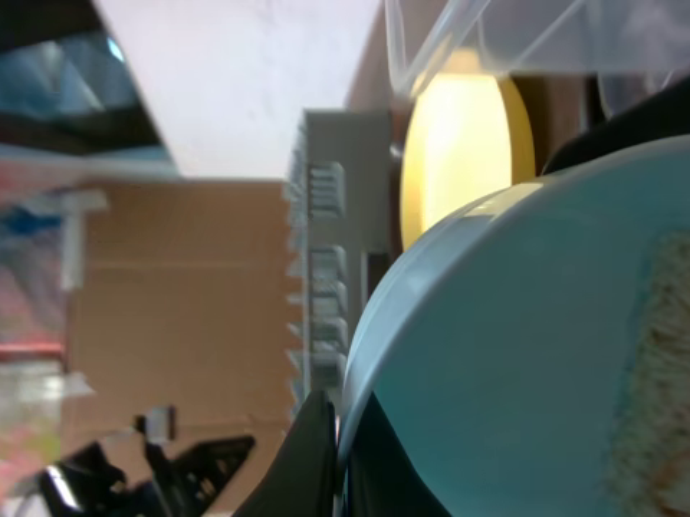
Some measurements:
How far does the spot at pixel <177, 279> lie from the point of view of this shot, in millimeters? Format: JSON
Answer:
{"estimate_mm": 1071}
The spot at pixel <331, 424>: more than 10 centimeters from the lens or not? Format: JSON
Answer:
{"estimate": false}
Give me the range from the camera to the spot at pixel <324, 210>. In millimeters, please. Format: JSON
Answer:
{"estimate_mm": 522}
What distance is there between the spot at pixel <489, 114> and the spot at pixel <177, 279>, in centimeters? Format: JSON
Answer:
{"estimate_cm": 93.6}
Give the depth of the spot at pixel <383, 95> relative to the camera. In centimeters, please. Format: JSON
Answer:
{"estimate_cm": 57.7}
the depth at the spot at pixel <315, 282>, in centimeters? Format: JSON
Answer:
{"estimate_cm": 51.5}
